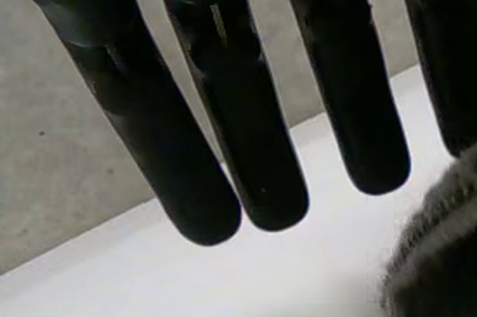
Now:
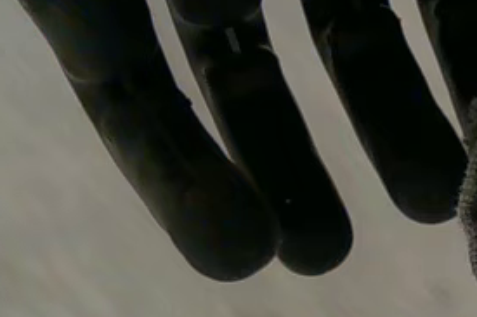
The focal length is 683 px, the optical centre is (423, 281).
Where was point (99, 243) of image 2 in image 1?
out of view
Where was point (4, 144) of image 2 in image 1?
out of view
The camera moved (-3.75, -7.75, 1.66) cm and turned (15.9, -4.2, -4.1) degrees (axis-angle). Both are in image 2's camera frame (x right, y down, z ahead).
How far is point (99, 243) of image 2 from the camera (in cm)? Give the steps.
Same point in image 1: out of view, so can't triangulate
Depth ≈ 56.6 cm
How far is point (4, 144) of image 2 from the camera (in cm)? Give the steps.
Same point in image 1: out of view, so can't triangulate
Depth ≈ 53.9 cm
